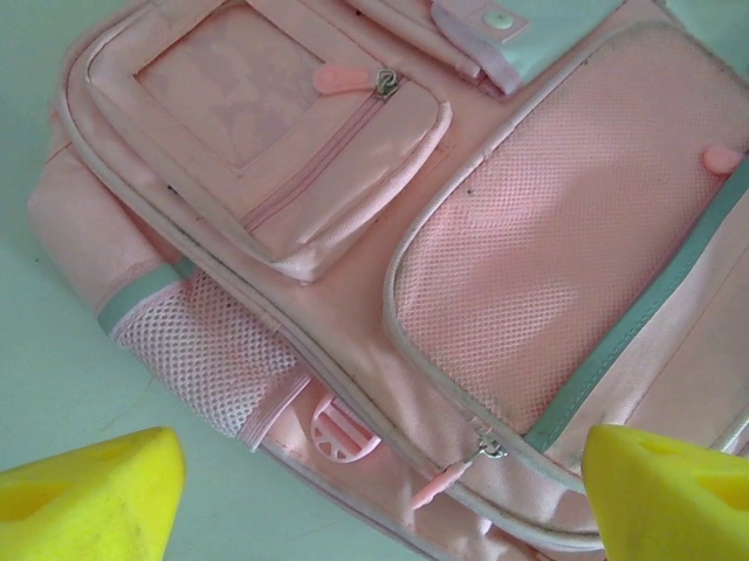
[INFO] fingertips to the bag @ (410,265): 10.7 cm
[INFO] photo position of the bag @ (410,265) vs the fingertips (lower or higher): higher
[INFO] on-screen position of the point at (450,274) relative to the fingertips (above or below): above
